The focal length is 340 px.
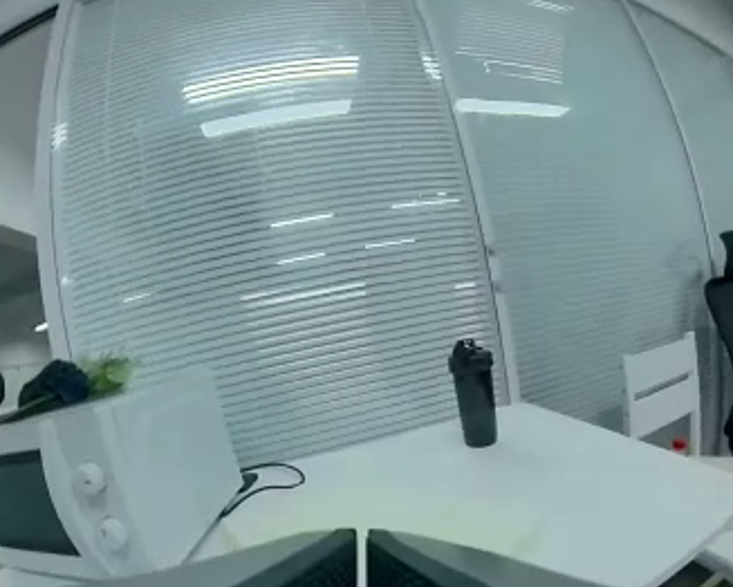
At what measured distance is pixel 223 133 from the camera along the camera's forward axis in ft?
2.686

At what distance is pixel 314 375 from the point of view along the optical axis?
2.517ft

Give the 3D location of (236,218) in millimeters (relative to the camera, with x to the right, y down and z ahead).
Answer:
(-308, -186, 794)

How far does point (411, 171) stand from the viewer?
87.6 cm

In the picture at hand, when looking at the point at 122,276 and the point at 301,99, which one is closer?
the point at 122,276

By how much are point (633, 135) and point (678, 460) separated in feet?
3.862

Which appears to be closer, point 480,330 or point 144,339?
point 144,339

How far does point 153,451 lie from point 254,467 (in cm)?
38.5

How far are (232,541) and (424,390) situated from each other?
54.9cm

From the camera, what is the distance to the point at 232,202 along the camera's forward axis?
0.798 m

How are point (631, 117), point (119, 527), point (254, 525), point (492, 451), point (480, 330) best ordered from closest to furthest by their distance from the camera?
point (119, 527) < point (254, 525) < point (492, 451) < point (480, 330) < point (631, 117)

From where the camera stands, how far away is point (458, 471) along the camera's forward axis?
0.513m

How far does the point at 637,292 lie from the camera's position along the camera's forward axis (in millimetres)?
941

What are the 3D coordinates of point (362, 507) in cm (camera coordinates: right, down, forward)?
(-0.7, 33.0, 45.5)

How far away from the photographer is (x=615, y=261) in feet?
3.078

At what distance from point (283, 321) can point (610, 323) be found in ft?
3.122

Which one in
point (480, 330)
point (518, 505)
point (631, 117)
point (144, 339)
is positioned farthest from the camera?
point (631, 117)

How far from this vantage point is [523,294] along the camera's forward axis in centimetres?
86.8

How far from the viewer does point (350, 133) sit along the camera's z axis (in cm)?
86.8

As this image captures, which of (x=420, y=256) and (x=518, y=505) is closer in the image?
(x=518, y=505)

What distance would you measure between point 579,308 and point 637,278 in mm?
290

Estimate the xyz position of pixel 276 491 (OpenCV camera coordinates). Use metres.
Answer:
(-0.175, 0.372, 0.558)

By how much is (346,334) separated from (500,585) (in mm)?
744
